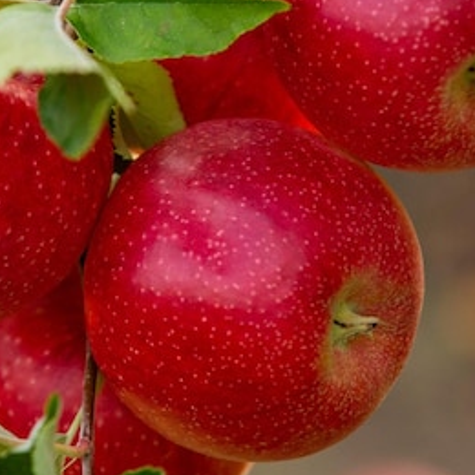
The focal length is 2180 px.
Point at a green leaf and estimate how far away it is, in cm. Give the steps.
Pixel: (158, 10)
Edge pixels: (75, 2), (282, 10)
Span in the image = sqrt((282 - 75)^2 + (10 - 2)^2) = 207 px
Physical span: about 4.3 cm
Distance = focal length * physical span / span in the image = 2180 * 4.3 / 207 = 45.3 cm
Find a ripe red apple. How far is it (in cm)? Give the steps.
Pixel: (253, 291)
Edge pixels: (176, 134), (329, 444)
Span in the image = sqrt((329 - 176)^2 + (444 - 134)^2) = 346 px
Physical span: about 7.9 cm
Distance = focal length * physical span / span in the image = 2180 * 7.9 / 346 = 49.8 cm
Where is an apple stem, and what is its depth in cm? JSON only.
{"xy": [86, 468], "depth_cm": 49.0}
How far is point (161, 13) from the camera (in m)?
0.458
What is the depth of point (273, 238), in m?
0.494
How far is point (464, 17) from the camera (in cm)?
48.6
